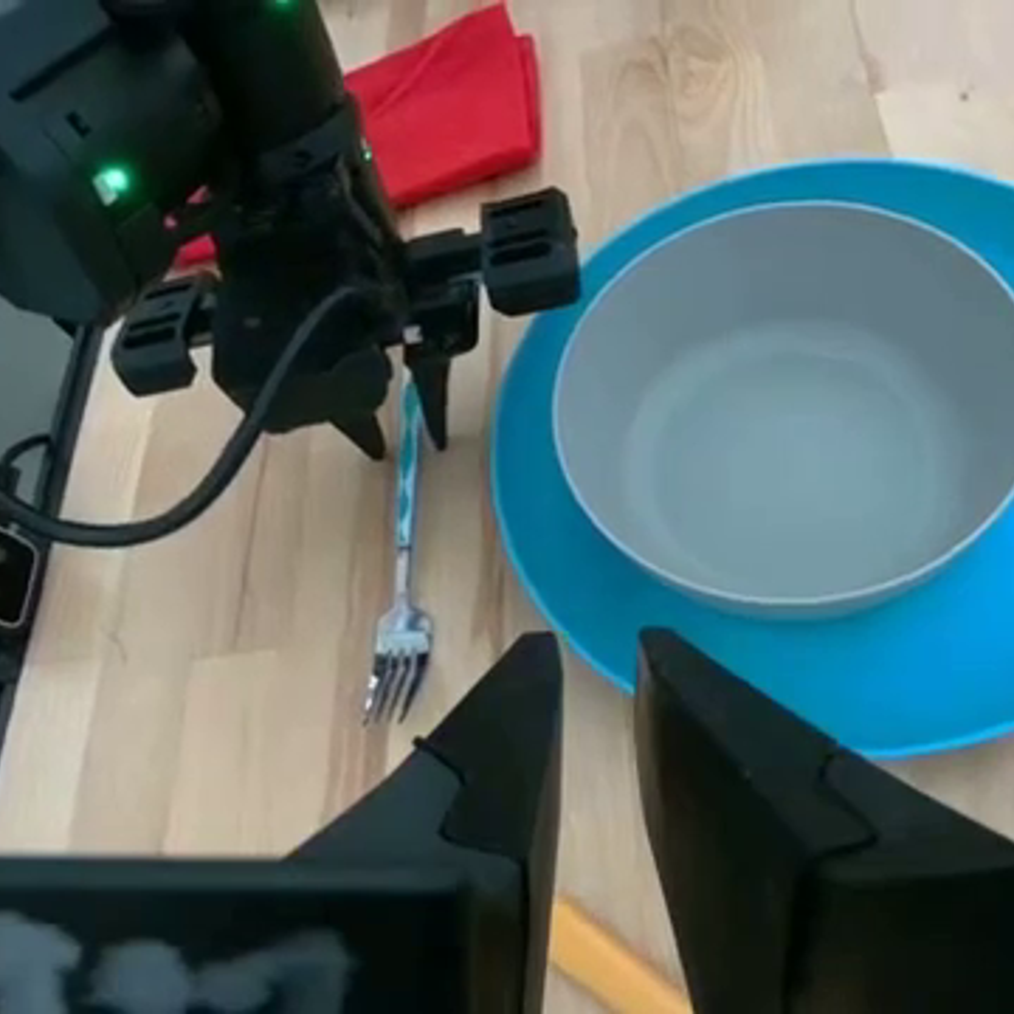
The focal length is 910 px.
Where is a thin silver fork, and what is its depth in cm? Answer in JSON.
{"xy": [404, 632], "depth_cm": 36.9}
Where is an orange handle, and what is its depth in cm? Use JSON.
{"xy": [592, 956], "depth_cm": 29.5}
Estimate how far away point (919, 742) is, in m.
0.27
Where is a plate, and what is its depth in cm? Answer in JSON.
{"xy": [925, 674], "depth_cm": 29.9}
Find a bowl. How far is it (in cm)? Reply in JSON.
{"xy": [798, 398], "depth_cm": 36.2}
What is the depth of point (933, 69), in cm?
43.3
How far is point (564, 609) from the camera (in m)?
0.32
